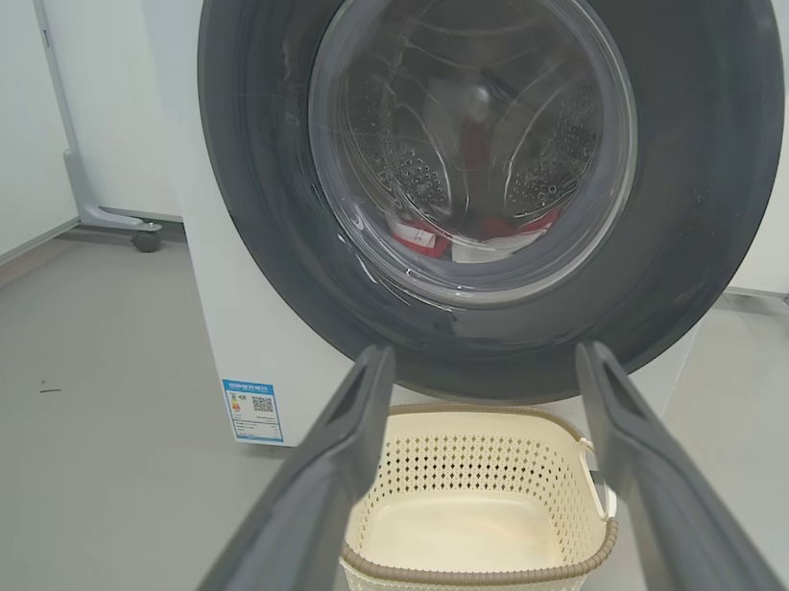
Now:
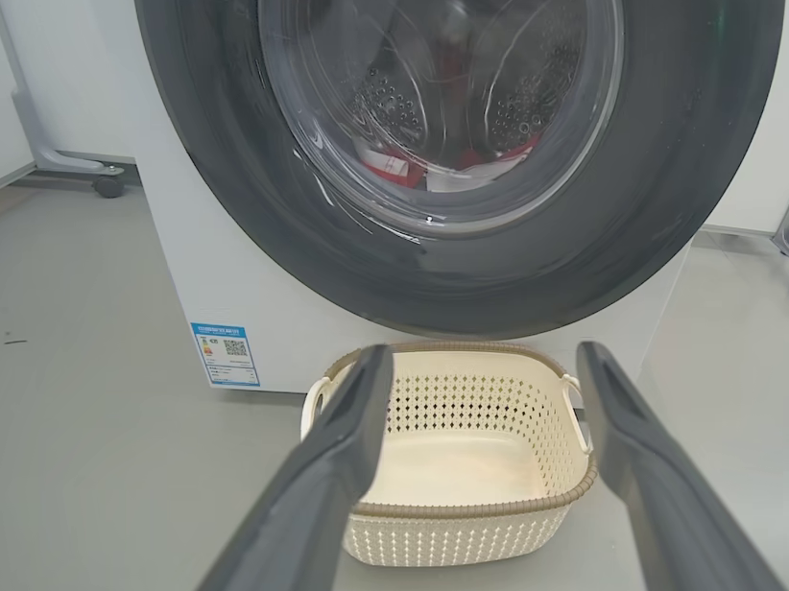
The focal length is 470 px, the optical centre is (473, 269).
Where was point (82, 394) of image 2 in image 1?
[111, 445]
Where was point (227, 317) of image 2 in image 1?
[257, 374]
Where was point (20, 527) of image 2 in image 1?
[46, 576]
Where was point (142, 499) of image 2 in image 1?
[164, 552]
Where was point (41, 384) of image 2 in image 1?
[73, 433]
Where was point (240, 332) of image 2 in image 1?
[268, 389]
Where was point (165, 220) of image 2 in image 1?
[209, 283]
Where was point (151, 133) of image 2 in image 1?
[204, 206]
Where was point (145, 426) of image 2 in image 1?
[170, 478]
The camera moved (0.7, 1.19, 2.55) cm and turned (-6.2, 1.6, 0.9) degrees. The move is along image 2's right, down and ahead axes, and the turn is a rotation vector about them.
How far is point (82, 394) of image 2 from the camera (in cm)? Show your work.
Same point in image 1: (111, 445)
Lens distortion: too large to triangulate
Depth ≈ 49.8 cm
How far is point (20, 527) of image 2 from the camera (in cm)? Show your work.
Same point in image 1: (46, 576)
Lens distortion: too large to triangulate
Depth ≈ 39.0 cm
